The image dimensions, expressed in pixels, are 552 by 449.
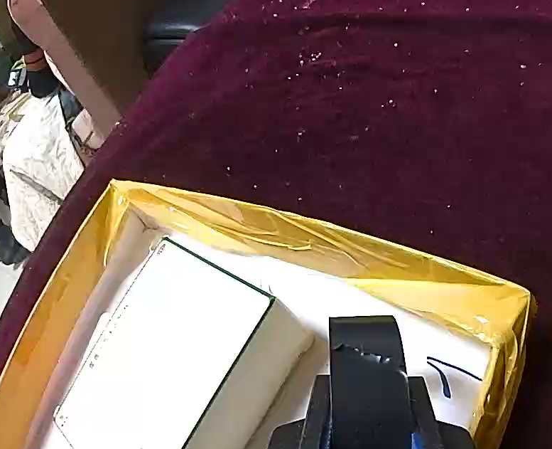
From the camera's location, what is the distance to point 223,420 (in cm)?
14.5

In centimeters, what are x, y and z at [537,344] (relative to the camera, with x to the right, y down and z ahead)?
(9.9, 4.5, 14.0)

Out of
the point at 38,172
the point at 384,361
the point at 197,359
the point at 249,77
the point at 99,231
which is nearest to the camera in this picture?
the point at 384,361

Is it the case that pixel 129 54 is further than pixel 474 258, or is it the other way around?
pixel 129 54

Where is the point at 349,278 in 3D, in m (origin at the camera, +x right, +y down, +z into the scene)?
(0.030, 0.022, 0.177)

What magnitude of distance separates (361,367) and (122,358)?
10.8 cm

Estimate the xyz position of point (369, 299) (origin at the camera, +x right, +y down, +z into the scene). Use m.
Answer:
(0.038, 0.031, 0.176)

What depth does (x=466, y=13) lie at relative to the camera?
274mm

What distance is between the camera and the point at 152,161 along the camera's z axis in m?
0.31

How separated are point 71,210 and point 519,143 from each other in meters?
0.32

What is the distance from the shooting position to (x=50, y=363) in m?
0.22

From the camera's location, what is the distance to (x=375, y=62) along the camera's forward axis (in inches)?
10.90

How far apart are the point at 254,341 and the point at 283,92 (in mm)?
199

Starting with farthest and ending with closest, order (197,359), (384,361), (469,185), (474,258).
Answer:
1. (469,185)
2. (474,258)
3. (197,359)
4. (384,361)

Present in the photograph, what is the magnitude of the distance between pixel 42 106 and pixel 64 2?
61.0cm

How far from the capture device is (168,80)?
37.6cm

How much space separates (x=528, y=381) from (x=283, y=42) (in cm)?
30.4

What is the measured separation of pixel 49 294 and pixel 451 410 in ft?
0.69

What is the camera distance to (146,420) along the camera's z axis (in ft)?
0.47

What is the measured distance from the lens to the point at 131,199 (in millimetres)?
238

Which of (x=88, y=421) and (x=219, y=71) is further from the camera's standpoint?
(x=219, y=71)

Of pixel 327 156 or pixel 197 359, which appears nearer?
pixel 197 359

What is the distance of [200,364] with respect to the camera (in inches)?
5.78
